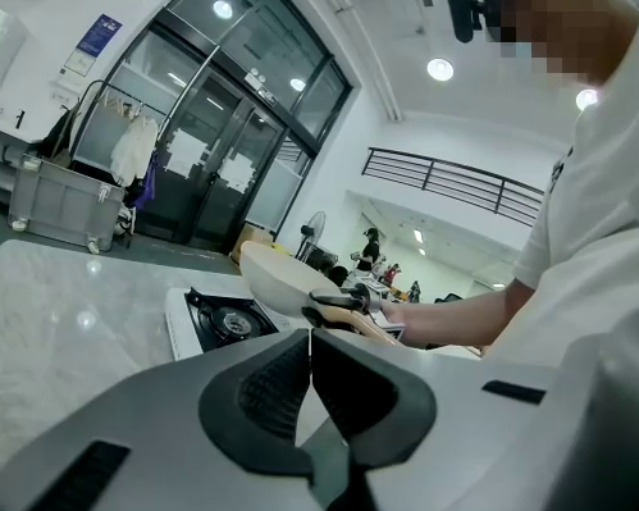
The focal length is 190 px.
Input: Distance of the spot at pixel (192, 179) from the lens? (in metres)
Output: roughly 2.446 m
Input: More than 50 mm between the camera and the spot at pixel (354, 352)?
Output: yes
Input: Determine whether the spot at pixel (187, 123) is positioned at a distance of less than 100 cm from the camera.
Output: no
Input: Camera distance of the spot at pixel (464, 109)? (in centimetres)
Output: roughly 272.2 cm
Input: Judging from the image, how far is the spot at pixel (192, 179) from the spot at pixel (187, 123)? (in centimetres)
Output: roughly 82.8 cm
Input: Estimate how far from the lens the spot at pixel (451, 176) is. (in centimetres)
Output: roughly 316.8 cm
